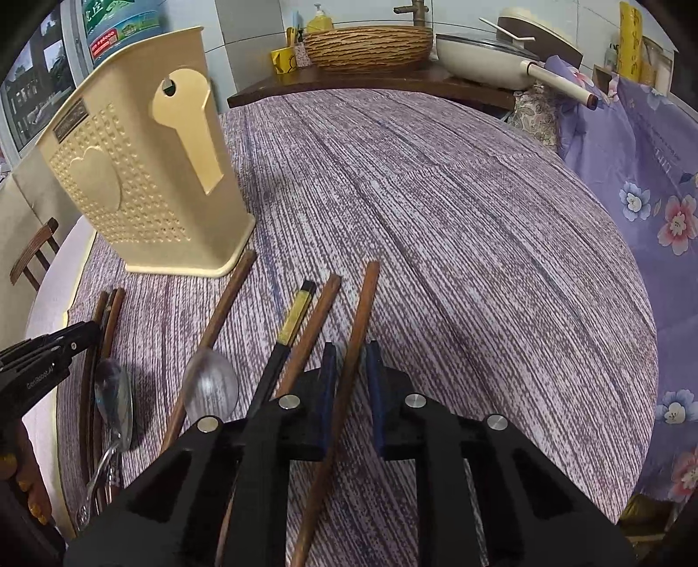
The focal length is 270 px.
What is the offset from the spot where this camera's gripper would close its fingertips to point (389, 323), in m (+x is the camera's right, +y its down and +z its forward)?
(0.020, -0.015, 0.009)

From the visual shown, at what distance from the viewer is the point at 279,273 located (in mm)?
165

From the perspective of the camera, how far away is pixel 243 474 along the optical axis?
45mm

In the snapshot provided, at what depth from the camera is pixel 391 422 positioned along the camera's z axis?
6.9cm

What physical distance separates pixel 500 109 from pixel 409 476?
2.359 ft

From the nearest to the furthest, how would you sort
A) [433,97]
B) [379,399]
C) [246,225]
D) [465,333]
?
[379,399]
[465,333]
[246,225]
[433,97]

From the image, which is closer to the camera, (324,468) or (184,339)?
(324,468)

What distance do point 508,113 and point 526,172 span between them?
442 millimetres

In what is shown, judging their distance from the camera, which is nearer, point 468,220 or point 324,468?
point 324,468

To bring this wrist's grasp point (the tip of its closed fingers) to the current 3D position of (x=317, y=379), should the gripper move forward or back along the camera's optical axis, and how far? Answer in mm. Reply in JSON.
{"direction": "back", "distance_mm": 39}

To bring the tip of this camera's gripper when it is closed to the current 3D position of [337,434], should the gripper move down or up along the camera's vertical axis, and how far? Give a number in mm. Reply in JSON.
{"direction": "down", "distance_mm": 32}

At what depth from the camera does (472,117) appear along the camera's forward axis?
312 mm

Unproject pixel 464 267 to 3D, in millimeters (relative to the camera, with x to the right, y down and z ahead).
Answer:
(71, -9, 155)

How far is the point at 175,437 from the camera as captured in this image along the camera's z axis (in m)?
0.10

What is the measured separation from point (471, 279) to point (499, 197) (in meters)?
0.10

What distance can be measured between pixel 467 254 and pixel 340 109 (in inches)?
12.47

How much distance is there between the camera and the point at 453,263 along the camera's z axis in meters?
0.16

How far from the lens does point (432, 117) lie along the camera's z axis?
30.9cm

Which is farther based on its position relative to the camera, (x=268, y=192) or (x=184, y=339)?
(x=268, y=192)

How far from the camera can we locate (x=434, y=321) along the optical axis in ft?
0.45

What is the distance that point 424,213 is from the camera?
0.19 meters

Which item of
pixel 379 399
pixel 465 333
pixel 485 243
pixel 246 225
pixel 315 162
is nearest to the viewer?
pixel 379 399

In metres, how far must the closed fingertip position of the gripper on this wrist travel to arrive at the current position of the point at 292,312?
0.04

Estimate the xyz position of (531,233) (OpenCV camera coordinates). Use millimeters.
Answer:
(138, -36, 167)

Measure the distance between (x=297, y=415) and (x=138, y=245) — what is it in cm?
17.5

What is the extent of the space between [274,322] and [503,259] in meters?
0.15

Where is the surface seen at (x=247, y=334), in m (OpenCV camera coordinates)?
(-0.057, 0.029, 0.141)
